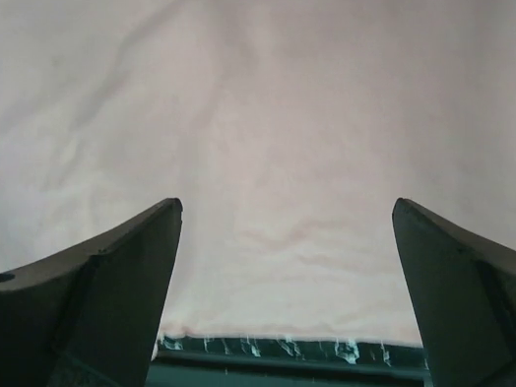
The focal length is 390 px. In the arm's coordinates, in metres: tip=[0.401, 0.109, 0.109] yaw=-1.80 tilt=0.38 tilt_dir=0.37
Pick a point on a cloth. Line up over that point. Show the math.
Cloth: pixel (291, 74)
Where the gripper would land: (323, 101)
Gap right in the picture ≈ -0.019 m
Gap up in the picture ≈ 0.016 m
Picture right, in the arm's axes = (cos(yaw), sin(yaw)) = (cos(-1.80), sin(-1.80)) = (-0.227, -0.974)
Picture up, in the arm's axes = (-sin(yaw), cos(yaw)) = (0.974, -0.227)
Move = gap right × picture right + gap up × picture up = -0.019 × (-0.227, -0.974) + 0.016 × (0.974, -0.227) = (0.020, 0.015) m
Goal = tip + move = (0.401, 0.109) + (0.020, 0.015) = (0.421, 0.124) m
Length of the move = √(0.020² + 0.015²) = 0.025 m
Lined up before the move (within 0.02 m)? 0.025 ≥ 0.02, so no
